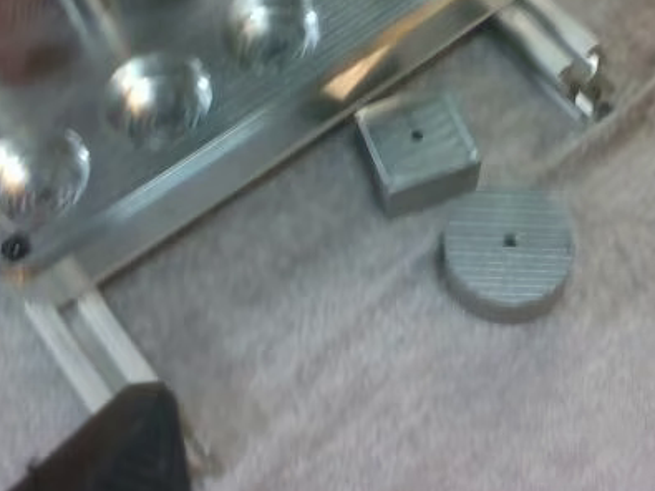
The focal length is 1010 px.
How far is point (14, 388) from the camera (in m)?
0.387
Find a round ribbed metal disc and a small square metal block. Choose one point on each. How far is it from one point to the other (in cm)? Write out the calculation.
Round ribbed metal disc: at (508, 239), depth ~ 38.3 cm
Small square metal block: at (420, 145), depth ~ 40.1 cm
Difference across the image ~ 4.9 cm
Depth difference = 40.1 - 38.3 = 1.8 cm
Distance = sqrt(difference across the image**2 + depth difference**2) = sqrt(4.9**2 + 1.8**2) = 5.2 cm
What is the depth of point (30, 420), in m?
0.381
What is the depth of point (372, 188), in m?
0.424
